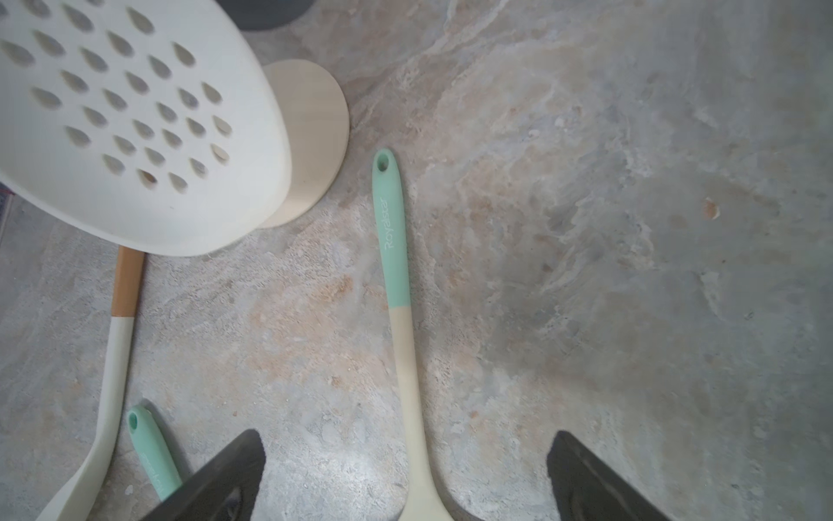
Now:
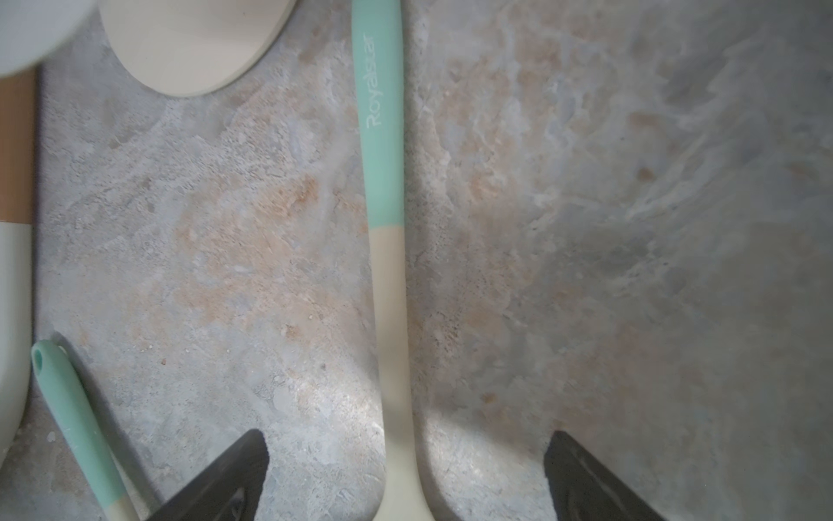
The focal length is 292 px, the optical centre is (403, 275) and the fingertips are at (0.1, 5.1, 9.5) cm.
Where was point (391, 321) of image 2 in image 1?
[405, 366]
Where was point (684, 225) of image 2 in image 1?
[572, 295]
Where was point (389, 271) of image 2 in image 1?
[403, 333]
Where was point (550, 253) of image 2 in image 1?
[500, 316]
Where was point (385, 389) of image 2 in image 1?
[403, 415]
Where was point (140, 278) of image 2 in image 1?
[219, 351]
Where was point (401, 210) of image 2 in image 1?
[408, 296]
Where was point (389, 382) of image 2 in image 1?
[406, 409]
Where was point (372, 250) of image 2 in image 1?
[391, 321]
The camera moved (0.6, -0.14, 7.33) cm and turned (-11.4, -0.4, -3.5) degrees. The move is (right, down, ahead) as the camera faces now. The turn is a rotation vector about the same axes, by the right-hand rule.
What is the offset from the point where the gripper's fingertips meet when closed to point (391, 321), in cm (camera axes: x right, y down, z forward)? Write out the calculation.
Match in image 1: (405, 366)
Lens distortion: small, but non-square pixels can throw off triangulation
Depth by eye ≈ 12.2 cm
Right of the camera = (x - centre x) × depth / focal length = (391 - 403) × 12.2 / 292 = -0.5 cm
Down from the camera = (y - centre y) × depth / focal length = (321 - 275) × 12.2 / 292 = 1.9 cm
From the fingertips = (right, down, depth) - fingertips = (-0.5, 1.9, 12.2) - (0.1, 5.1, 9.5) = (-0.6, -3.2, 2.7) cm
Between the fingers? no
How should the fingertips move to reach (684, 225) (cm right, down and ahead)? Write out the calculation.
Match in image 1: (572, 295)
Lens distortion: small
Corrected for the turn = (572, 295) rotated by (11.4, 0.4, 3.5) degrees = (575, 247)
Parallax in x = 575 - 684 = -109 px
Pixels from centre = 575 - 403 = 172 px
Depth = (focal length × move right - pixels from centre × move ahead) / parallax = (292 × 0.6 - 172 × 7.33) / (-109) = (175.2 - 1260.76) / (-109) = -1085.56 / (-109) = 10.0 cm
Right of the camera = (x - centre x) × depth / focal length = (684 - 403) × 10.0 / 292 = 9.6 cm
Down from the camera = (y - centre y) × depth / focal length = (225 - 275) × 10.0 / 292 = -1.7 cm
From the fingertips = (right, down, depth) - fingertips = (9.6, -1.7, 10.0) - (0.1, 5.1, 9.5) = (9.5, -6.8, 0.5) cm
Between the fingers? no
